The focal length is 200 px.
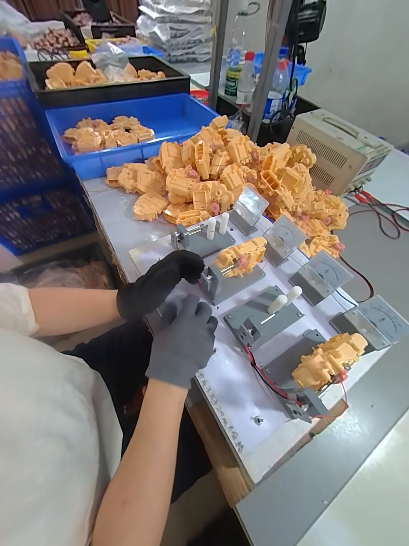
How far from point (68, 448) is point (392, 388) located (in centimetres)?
56.6

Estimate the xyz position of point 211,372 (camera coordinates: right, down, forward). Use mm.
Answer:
(11, 146, 289)

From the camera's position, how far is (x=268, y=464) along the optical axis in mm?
237

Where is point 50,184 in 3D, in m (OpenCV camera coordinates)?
(-0.909, -0.523, 1.158)

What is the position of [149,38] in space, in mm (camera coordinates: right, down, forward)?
(-400, -1700, 1425)

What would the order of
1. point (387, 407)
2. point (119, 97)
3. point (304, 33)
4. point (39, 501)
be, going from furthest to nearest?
1. point (304, 33)
2. point (119, 97)
3. point (387, 407)
4. point (39, 501)

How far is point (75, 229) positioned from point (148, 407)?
153.8 centimetres

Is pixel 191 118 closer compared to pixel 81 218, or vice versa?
pixel 191 118

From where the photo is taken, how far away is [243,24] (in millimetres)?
693

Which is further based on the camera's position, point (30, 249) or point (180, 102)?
point (30, 249)

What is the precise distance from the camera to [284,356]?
30.2cm

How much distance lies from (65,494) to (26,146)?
1.399 metres

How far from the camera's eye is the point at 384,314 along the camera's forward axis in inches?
11.19

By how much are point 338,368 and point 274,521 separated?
0.261m

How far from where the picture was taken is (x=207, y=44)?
1.435 metres

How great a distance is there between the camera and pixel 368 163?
1.741 feet

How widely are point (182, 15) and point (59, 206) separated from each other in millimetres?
1498

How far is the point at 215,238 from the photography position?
0.415 meters

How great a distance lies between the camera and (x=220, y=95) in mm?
862

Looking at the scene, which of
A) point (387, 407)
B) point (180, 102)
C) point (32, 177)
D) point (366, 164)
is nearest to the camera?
point (387, 407)

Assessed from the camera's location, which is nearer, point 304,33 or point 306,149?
point 306,149

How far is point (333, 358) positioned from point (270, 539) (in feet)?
0.892

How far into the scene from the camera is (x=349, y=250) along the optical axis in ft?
2.569
